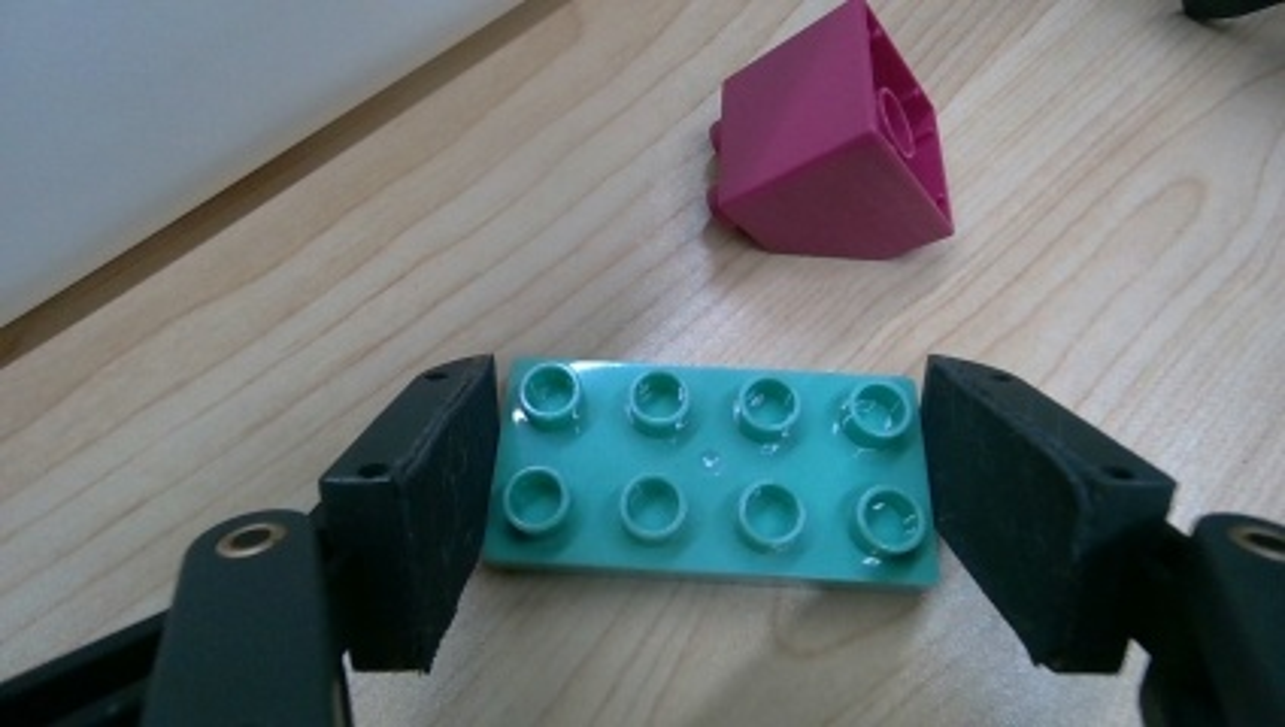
Input: Planning a pinch grasp on the teal eight-stud plastic brick @ (728, 474): how wide is it? Reply in plain English.
Output: The width of the teal eight-stud plastic brick @ (728, 474) is 28 mm.
Input: The teal eight-stud plastic brick @ (728, 474) from the magenta sloped plastic brick @ (822, 134), distance? Reply in plain English.
Output: The straight-line distance between the teal eight-stud plastic brick @ (728, 474) and the magenta sloped plastic brick @ (822, 134) is 55 mm.
Input: how long the teal eight-stud plastic brick @ (728, 474) is? Reply in plain English.
Output: Tip to tip, the teal eight-stud plastic brick @ (728, 474) measures about 57 mm.
